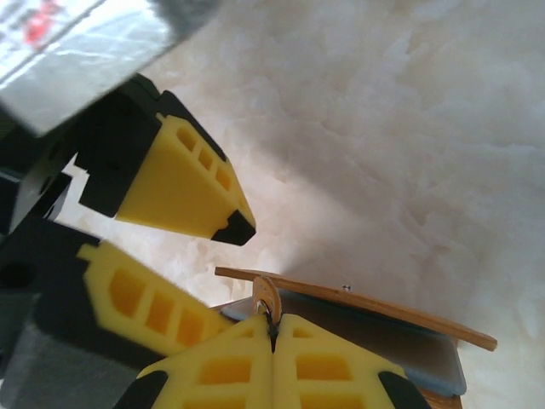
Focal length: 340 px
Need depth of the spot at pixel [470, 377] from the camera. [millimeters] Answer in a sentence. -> Seen from the camera, the spot at pixel [470, 377] lies at a depth of 163 mm.
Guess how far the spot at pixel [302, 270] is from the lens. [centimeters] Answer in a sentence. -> Relative to the camera, the spot at pixel [302, 270] sits at a depth of 20.6 cm.
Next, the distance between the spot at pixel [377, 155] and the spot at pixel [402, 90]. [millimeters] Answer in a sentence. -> The Euclidean distance from the spot at pixel [377, 155] to the spot at pixel [402, 90] measures 41 mm.
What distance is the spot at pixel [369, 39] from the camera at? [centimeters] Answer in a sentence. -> The distance between the lens and the spot at pixel [369, 39] is 20.9 cm.
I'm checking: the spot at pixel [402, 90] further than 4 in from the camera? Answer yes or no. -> yes
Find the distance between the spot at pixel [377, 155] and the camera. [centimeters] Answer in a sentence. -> From where the picture was taken, the spot at pixel [377, 155] is about 19.7 cm away.
